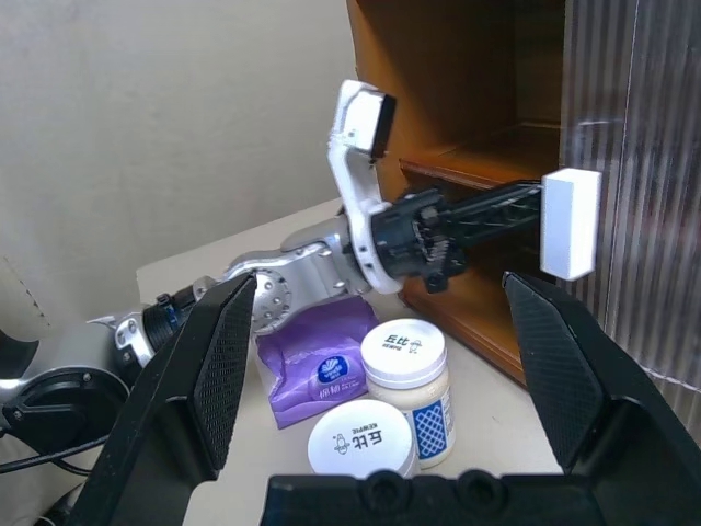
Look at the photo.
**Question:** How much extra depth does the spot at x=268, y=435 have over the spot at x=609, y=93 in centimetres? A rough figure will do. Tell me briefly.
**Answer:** Looks like 14 cm.

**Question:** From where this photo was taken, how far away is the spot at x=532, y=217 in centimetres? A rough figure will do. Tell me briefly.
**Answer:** Maybe 24 cm.

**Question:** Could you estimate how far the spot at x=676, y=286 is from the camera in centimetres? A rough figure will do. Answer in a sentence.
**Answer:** It's 19 cm away.

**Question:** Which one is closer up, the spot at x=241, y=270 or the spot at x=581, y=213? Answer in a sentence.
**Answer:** The spot at x=581, y=213 is nearer the lens.

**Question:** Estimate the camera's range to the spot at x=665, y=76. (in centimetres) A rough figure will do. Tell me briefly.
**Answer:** About 17 cm.

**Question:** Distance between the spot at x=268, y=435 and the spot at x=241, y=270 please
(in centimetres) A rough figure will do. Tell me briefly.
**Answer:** Estimated: 13 cm.

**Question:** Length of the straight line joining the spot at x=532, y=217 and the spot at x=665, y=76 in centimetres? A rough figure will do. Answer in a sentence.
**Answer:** I get 9 cm.

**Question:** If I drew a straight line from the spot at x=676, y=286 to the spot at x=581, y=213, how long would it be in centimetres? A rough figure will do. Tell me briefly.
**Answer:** Around 5 cm, point to point.

